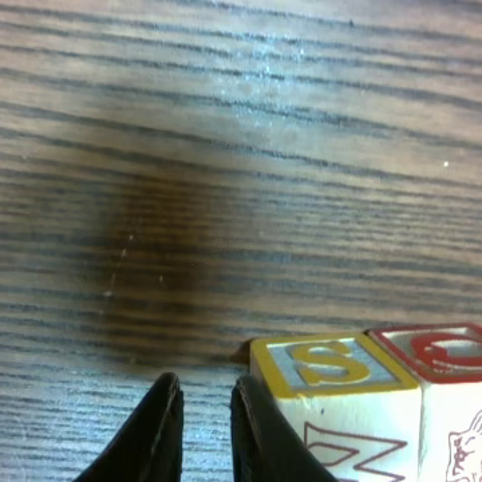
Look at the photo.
Identify whether the small cube at (x=347, y=394) is left or right of the gripper in the image.
Options: left | right
=> right
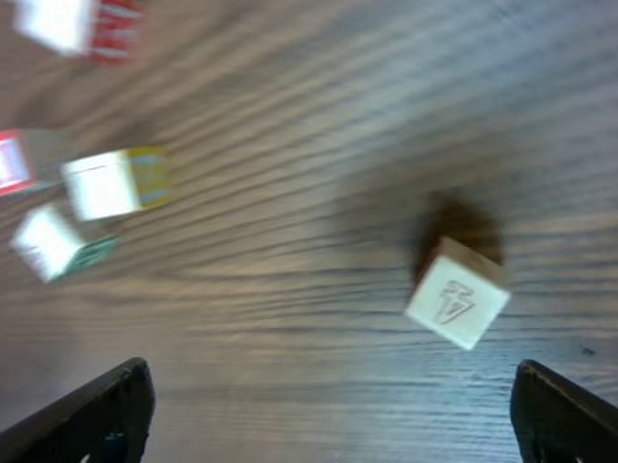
Identify whether the red-and-white block at (x=14, y=158) is left or right of the gripper in the image.
Options: right | left
=> left
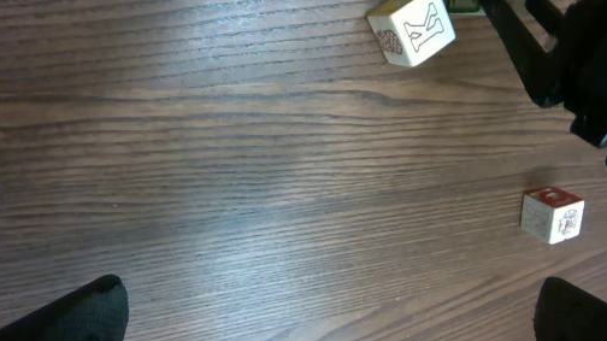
Identify whether the small cube at (x=553, y=207) is left or right of the gripper in the image.
Options: right | left
=> right
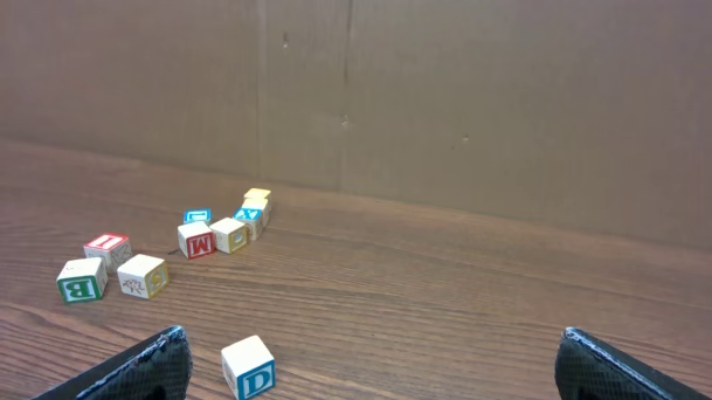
Identify whether the small cube at (x=248, y=361) is left or right of the gripper in the image.
Options: right | left
=> left
